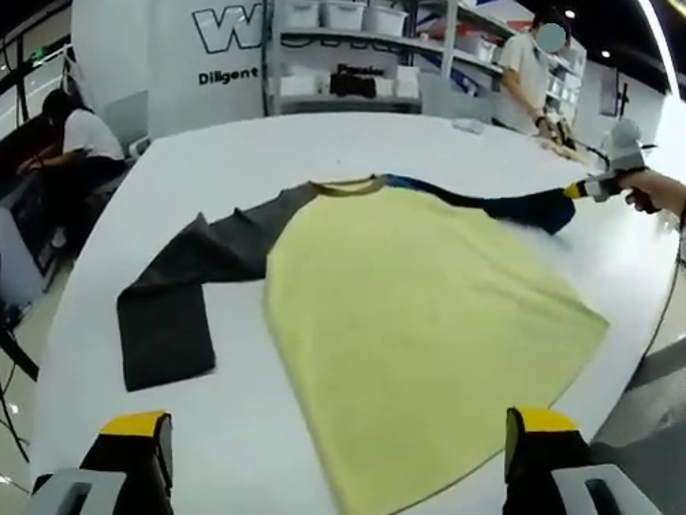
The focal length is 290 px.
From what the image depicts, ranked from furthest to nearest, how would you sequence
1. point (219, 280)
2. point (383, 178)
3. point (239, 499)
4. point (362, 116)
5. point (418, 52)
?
point (418, 52)
point (362, 116)
point (383, 178)
point (219, 280)
point (239, 499)

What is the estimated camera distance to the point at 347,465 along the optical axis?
0.497 ft

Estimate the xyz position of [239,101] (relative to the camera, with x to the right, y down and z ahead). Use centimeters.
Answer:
(-89.2, -139.9, 219.0)

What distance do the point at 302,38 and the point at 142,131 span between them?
1587 mm

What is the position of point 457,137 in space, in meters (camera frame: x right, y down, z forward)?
(0.401, -0.432, 0.911)

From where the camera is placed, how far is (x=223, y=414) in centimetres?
17.3

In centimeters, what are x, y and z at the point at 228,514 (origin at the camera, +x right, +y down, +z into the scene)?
(-7.1, 15.7, 11.5)

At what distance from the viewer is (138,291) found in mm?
250

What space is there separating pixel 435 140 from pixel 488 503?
0.891 metres

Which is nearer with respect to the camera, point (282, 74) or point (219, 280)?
point (219, 280)

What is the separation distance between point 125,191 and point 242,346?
509mm

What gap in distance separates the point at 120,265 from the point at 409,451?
0.380 m

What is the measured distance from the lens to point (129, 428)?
0.219 ft

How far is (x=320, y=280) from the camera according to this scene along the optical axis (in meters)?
0.288

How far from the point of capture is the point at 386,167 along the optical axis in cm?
56.2

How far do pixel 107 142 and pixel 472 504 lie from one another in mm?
2154

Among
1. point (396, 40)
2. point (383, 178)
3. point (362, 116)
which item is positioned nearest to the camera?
point (383, 178)

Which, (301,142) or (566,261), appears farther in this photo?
(301,142)

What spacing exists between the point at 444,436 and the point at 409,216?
0.971 ft

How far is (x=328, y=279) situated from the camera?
0.953ft

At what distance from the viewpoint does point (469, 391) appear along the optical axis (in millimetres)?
196

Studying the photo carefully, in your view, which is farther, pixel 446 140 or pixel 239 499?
pixel 446 140

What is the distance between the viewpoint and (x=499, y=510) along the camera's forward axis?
11.7cm
